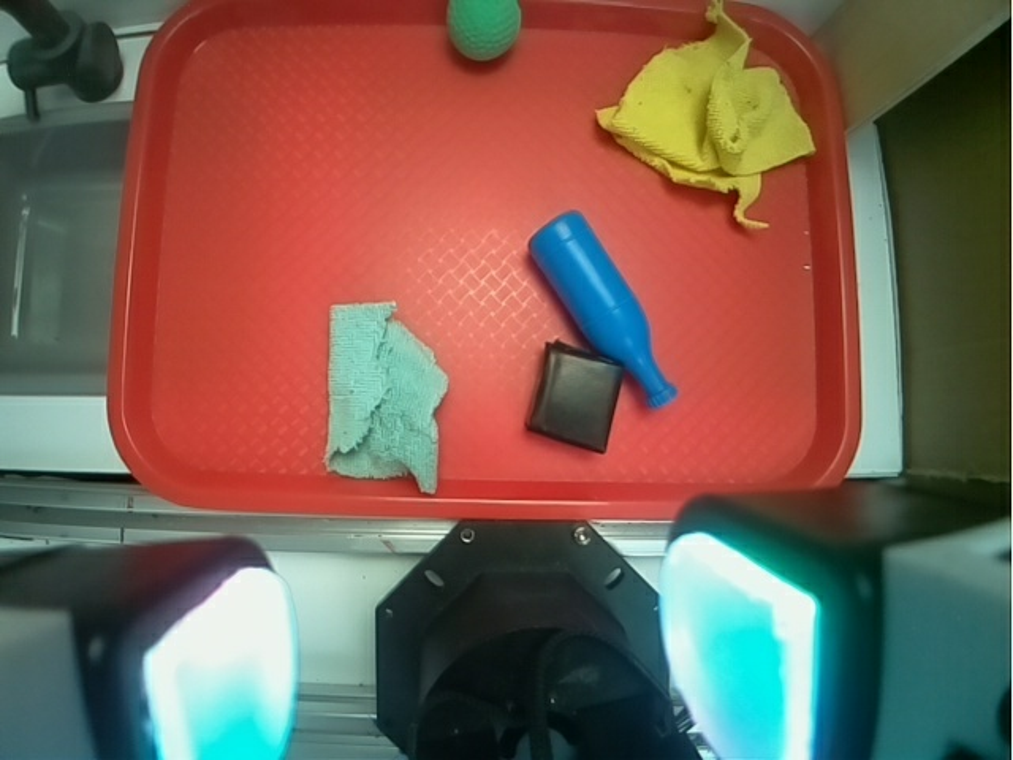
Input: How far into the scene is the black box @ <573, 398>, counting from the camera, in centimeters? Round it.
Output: 27
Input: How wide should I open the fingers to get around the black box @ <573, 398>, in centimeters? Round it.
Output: 4
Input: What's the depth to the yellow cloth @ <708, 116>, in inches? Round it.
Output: 11
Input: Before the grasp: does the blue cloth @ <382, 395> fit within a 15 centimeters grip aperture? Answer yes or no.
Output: yes
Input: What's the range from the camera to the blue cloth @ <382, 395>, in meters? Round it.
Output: 0.27
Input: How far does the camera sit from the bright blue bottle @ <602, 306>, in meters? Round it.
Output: 0.26
